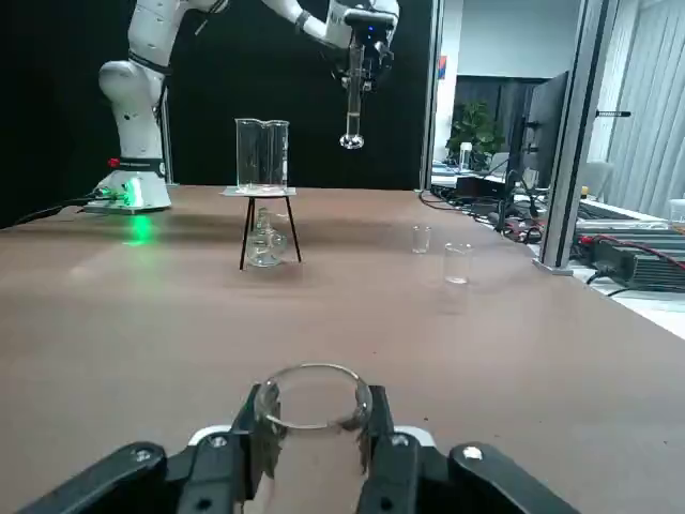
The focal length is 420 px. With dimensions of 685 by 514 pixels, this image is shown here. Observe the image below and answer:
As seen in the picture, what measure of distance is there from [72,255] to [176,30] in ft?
2.16

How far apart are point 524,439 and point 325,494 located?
0.25 m

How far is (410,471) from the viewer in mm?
93

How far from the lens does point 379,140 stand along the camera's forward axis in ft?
6.07

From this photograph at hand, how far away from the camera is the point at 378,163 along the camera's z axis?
1.88m

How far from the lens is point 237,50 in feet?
5.66

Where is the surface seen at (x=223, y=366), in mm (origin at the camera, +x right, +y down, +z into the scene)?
(-121, 108, 413)

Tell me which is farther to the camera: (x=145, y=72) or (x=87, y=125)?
(x=87, y=125)

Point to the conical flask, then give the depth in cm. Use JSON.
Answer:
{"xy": [313, 402], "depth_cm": 14.7}

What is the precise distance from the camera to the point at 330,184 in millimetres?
1910

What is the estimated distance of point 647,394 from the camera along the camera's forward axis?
391 mm

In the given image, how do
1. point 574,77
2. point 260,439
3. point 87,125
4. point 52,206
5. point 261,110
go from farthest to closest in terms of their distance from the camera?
point 261,110, point 87,125, point 52,206, point 574,77, point 260,439

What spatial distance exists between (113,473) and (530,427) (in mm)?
332

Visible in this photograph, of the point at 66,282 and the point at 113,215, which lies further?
the point at 113,215

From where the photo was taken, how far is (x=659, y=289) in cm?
68.4

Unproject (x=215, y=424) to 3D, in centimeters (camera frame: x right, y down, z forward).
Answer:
(-10.2, 13.2, 32.9)

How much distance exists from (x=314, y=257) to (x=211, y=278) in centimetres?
21.5

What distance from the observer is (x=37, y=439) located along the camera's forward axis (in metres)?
0.30
